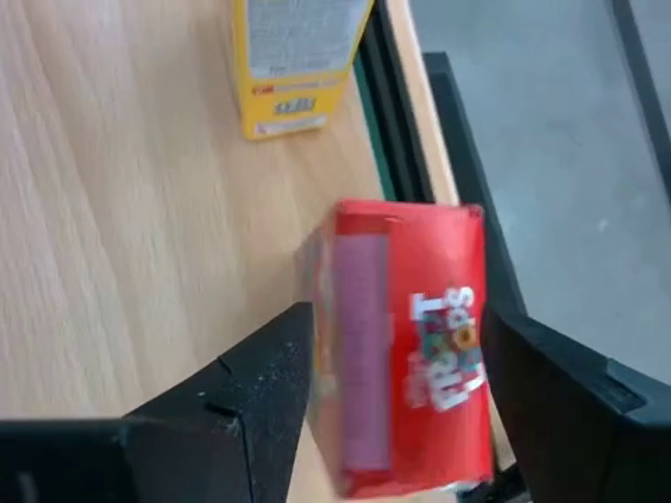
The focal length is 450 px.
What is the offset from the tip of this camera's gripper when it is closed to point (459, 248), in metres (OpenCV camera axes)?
(0.014, -0.019, 0.005)

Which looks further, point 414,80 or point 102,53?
point 414,80

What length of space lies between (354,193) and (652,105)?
1.520m

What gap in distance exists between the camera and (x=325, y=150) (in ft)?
0.785

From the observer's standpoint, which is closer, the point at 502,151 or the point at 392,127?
the point at 392,127

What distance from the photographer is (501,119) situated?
1253 millimetres

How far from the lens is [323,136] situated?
0.240 metres

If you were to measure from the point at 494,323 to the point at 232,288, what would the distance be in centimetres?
15.5

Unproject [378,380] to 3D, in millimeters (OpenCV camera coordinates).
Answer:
(10, 30, 106)

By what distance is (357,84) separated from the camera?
245mm

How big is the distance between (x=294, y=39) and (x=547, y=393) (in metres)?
0.125

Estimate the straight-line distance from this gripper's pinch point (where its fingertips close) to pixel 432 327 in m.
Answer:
0.006

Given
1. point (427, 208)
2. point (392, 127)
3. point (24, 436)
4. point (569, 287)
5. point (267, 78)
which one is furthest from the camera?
point (569, 287)

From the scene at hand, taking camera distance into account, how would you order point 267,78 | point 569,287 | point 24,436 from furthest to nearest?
point 569,287
point 267,78
point 24,436

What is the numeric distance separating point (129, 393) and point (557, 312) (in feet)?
4.031

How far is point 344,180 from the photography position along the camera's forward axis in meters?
0.239

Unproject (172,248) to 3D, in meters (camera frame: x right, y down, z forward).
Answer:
(-0.078, -0.002, 0.224)

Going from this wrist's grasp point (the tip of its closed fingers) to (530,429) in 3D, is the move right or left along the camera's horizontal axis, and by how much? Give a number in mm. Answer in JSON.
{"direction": "right", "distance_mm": 18}

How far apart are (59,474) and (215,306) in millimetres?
190

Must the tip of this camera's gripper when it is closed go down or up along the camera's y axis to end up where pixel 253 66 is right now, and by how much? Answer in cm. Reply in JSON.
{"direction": "up", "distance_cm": 8.1}

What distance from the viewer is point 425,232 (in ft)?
0.367

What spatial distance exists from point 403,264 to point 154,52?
0.629 ft

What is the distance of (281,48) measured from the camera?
14.9cm

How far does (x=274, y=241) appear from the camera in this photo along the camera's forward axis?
231 millimetres

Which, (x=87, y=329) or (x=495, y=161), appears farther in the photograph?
(x=495, y=161)

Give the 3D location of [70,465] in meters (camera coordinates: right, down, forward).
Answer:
(-0.021, 0.017, 0.037)

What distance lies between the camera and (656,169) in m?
1.314
